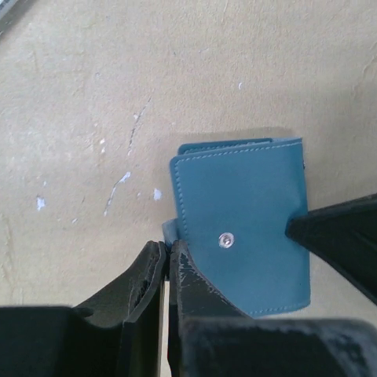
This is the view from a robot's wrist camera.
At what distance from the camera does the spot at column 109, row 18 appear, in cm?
19.0 cm or so.
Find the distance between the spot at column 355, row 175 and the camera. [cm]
21.0 cm from the camera.
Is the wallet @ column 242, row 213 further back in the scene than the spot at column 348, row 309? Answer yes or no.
no
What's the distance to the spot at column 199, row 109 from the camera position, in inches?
7.9 in.
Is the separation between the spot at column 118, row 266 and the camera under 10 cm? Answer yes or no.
no
